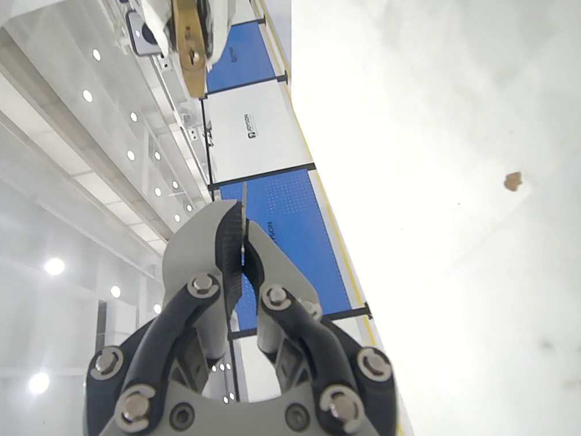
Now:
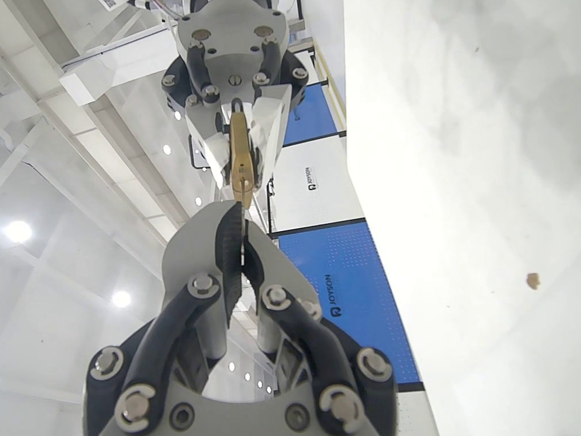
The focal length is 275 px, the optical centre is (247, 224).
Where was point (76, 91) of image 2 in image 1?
out of view
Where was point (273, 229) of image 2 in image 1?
[213, 181]
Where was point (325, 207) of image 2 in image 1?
[266, 155]
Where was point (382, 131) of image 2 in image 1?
[335, 48]
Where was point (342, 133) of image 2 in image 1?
[281, 76]
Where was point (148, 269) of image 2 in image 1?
[81, 231]
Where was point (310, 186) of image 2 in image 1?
[250, 134]
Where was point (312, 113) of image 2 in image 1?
[249, 54]
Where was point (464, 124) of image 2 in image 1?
[441, 13]
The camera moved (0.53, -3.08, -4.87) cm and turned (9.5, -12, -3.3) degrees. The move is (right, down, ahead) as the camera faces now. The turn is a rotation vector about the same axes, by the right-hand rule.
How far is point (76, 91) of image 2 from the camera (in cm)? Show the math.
In image 1: out of view, so can't triangulate
Depth ≈ 339.0 cm
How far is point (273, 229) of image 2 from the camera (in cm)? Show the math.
In image 1: (213, 181)
Lens distortion: small
Without the rotation = (213, 181) rotated by (-9.5, 12, 3.3) degrees = (272, 227)
Shift in y = 227 − 229 = -2 px, too small to triangulate
Depth ≈ 284.1 cm
